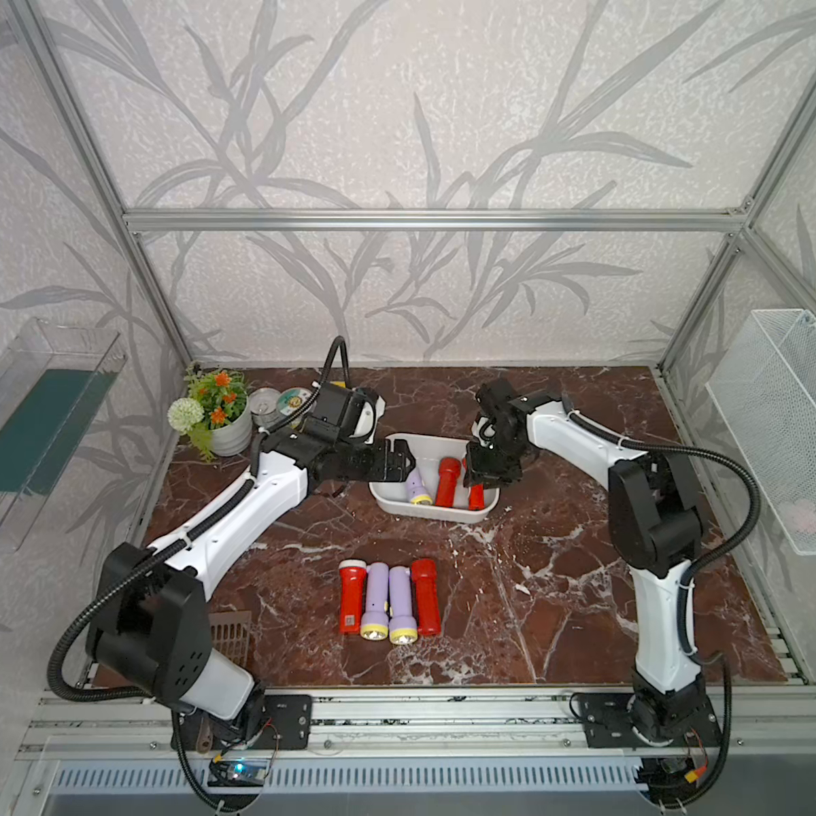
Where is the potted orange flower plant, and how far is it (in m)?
(215, 414), 0.969 m
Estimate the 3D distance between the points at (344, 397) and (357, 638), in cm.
42.5
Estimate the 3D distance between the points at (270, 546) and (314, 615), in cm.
15.7
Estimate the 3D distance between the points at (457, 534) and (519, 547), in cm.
11.6
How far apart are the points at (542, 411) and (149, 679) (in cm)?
56.1
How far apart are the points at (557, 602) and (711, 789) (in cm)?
30.8
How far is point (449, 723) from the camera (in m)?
0.766
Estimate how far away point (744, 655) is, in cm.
81.7
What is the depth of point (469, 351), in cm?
125.4
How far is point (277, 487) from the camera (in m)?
0.550
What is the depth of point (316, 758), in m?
0.730
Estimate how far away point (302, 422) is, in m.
0.680
